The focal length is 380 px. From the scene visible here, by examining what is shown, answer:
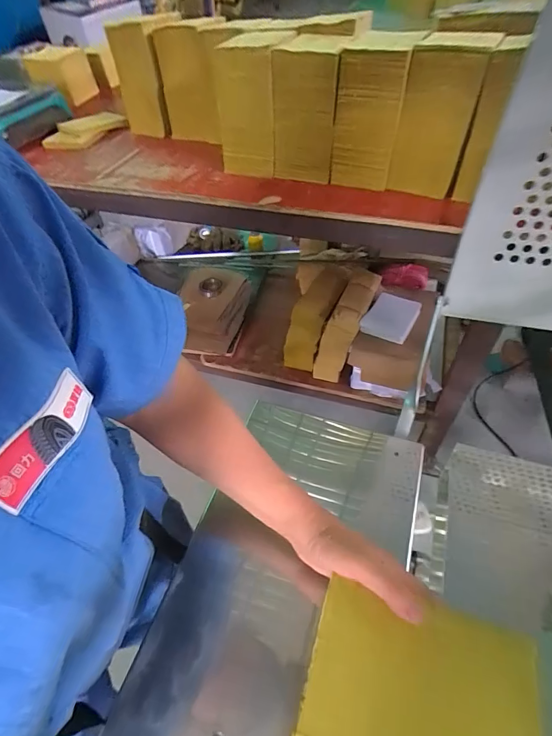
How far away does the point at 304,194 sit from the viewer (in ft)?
2.471

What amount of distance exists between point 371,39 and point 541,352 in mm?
1145

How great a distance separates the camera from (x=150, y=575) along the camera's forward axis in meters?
0.471

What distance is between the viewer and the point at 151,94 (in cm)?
91.9

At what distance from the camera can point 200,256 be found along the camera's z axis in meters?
1.508

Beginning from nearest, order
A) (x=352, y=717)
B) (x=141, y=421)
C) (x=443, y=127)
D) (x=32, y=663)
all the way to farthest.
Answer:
(x=32, y=663) → (x=352, y=717) → (x=141, y=421) → (x=443, y=127)

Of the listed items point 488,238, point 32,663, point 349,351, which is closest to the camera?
point 32,663

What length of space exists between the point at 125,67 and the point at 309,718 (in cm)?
120.8

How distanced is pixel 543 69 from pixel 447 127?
36.1cm

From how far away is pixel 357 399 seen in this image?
106.7cm

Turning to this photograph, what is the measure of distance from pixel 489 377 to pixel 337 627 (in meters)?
1.415

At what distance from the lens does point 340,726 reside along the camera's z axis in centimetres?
27.5

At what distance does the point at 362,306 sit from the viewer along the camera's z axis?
99.7 cm

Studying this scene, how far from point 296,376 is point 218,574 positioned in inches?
24.14

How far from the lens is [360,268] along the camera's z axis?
3.624ft

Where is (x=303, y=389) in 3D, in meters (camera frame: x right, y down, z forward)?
(0.080, 0.064, 1.120)

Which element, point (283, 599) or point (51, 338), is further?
point (283, 599)

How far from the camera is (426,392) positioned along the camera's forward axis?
3.263 ft

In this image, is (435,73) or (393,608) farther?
(435,73)

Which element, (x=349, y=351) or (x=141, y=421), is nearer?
(x=141, y=421)

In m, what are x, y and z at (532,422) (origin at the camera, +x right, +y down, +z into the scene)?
(0.961, 0.205, 1.436)

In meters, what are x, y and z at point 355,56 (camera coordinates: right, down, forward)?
(0.135, -0.528, 0.649)

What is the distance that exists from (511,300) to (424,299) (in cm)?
49.5
